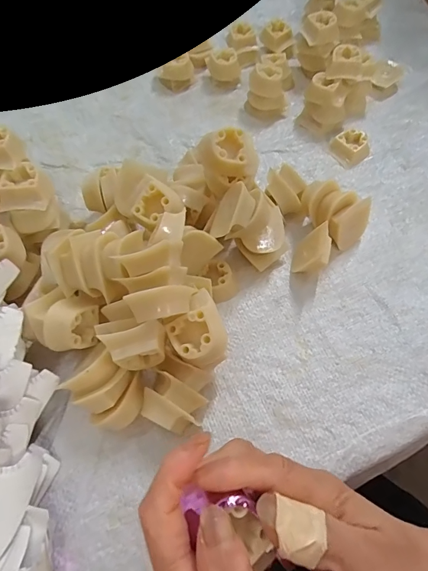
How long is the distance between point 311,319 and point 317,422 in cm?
8.5

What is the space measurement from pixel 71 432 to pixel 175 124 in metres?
0.349

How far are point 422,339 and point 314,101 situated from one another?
279mm

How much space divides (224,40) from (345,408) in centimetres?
47.8

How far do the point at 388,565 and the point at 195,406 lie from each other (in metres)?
0.137

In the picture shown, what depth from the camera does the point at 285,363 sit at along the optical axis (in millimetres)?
301

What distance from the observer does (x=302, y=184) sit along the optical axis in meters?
0.349

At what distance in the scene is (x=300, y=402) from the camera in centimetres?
28.5

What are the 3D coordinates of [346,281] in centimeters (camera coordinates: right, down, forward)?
(12.0, -0.3, 33.6)

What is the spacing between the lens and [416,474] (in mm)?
901

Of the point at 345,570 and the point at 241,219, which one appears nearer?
the point at 345,570

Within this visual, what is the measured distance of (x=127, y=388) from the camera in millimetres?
261

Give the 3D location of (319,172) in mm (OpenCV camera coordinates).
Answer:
(114, -122, 400)

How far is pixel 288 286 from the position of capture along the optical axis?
33.4cm

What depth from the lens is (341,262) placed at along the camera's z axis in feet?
1.133

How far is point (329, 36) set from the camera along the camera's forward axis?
1.456 ft

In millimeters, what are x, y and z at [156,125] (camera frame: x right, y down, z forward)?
(-67, -190, 437)

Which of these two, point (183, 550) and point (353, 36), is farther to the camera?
point (353, 36)

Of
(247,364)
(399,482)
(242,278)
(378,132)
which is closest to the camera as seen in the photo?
(247,364)

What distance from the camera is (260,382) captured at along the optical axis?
0.293 m

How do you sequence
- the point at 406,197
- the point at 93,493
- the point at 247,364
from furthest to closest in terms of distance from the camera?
1. the point at 406,197
2. the point at 247,364
3. the point at 93,493

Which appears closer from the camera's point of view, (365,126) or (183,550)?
(183,550)

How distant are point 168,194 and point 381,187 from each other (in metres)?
0.231
